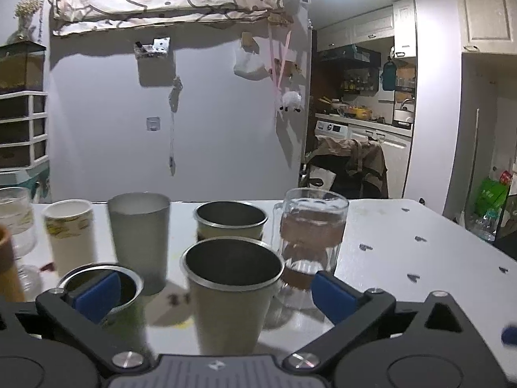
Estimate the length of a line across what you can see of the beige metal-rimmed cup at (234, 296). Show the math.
True size ≈ 6.7 cm
Endpoints: (189, 296), (273, 296)
Size in the image = 273 − 189 = 84 px
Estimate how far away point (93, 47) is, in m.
1.036
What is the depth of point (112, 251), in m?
0.445
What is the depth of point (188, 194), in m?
1.308
